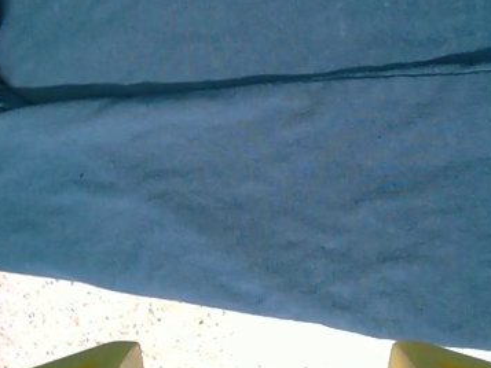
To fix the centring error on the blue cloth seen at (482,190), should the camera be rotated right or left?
right

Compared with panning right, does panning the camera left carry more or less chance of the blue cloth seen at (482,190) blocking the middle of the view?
less

